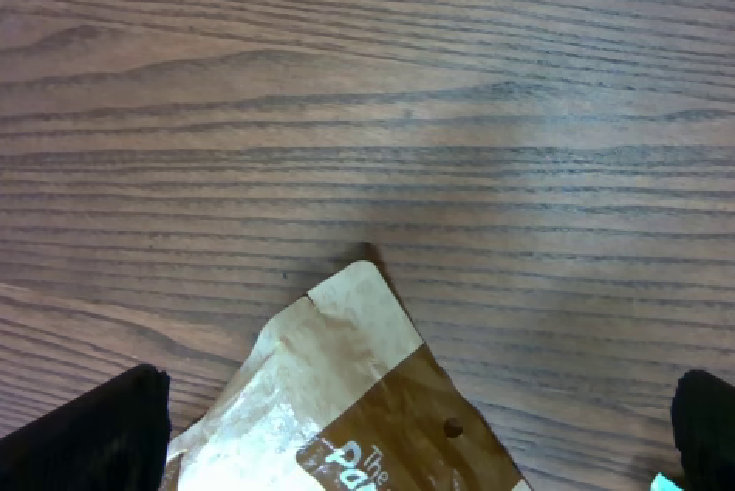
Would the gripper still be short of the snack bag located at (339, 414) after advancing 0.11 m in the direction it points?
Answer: no
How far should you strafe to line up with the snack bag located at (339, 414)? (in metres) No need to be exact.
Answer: 0.03 m left or so.
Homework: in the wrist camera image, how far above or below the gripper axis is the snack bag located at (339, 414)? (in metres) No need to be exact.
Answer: Around 0.07 m down, I think.
